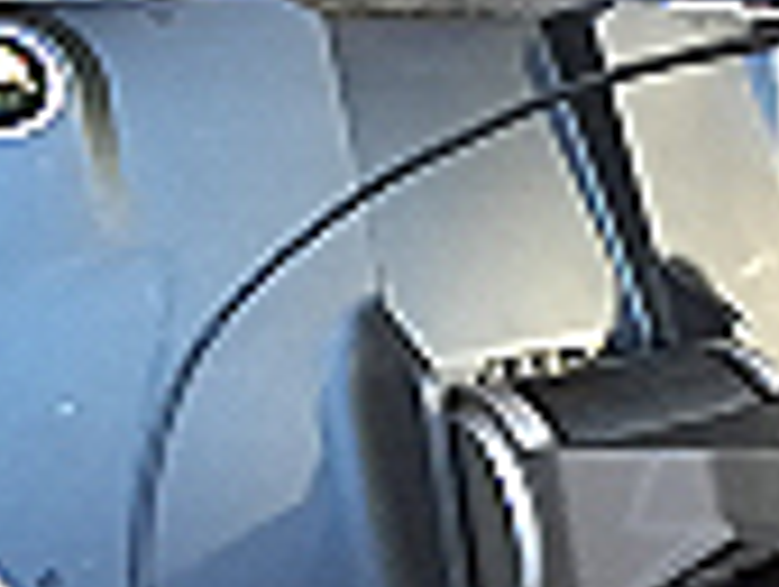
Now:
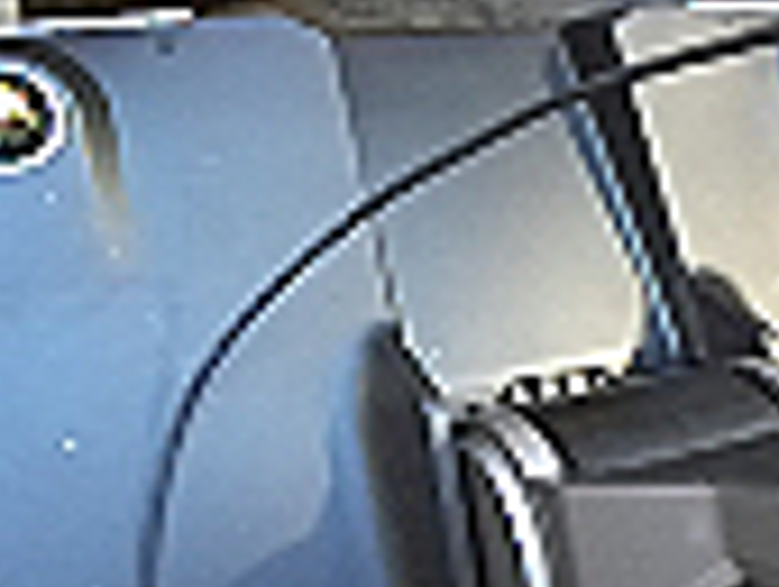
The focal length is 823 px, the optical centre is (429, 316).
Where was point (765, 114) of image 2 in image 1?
[732, 112]
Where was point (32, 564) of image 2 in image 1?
[26, 529]
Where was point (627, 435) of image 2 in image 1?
[611, 409]
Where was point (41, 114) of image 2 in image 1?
[39, 79]
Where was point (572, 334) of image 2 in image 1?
[550, 316]
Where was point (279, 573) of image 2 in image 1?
[271, 541]
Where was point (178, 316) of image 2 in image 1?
[175, 286]
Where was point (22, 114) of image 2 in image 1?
[20, 79]
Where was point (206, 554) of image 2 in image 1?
[199, 522]
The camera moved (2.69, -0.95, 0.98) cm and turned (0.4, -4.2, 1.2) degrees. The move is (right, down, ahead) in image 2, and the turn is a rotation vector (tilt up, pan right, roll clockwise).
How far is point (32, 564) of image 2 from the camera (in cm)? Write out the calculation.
Same point in image 1: (26, 529)
Lens distortion: small
Corrected for the turn = (26, 529) rotated by (-0.4, 4.2, -1.2) degrees = (102, 536)
Parallax in x = 102 - 32 = 70 px
Pixels from centre = 102 - 429 = -327 px
Depth = (focal length * move right - pixels from centre * move ahead) / parallax = (823 * 2.69 - (-327) * 0.98) / 70 = (2213.87 - (-320.46)) / 70 = 2534.33 / 70 = 36.2 cm
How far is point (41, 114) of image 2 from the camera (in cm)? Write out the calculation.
Same point in image 1: (39, 79)
Lens distortion: small
Corrected for the turn = (39, 79) rotated by (-0.4, 4.2, -1.2) degrees = (107, 100)
Parallax in x = 107 - 41 = 66 px
Pixels from centre = 107 - 429 = -322 px
Depth = (focal length * move right - pixels from centre * move ahead) / parallax = (823 * 2.69 - (-322) * 0.98) / 66 = (2213.87 - (-315.56)) / 66 = 2529.43 / 66 = 38.3 cm
